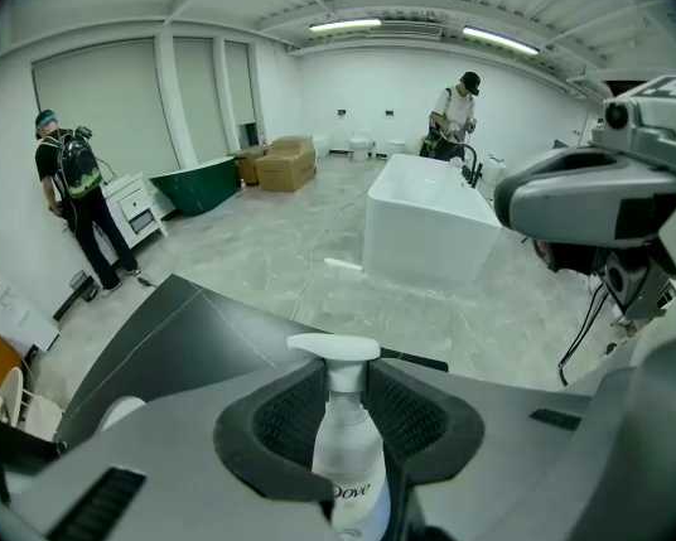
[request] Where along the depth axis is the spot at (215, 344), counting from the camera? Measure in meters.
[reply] 0.23 meters
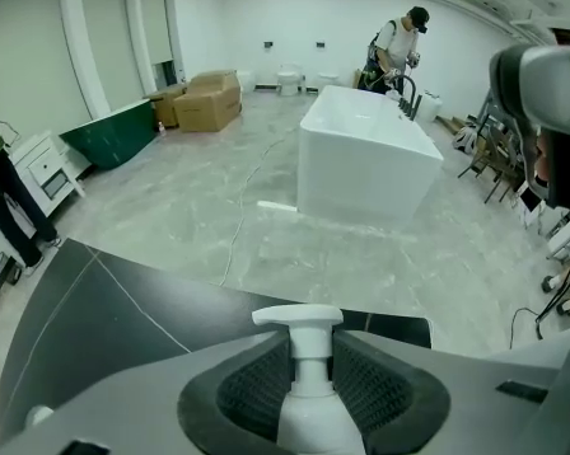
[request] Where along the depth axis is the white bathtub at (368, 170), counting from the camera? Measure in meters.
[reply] 1.00 meters
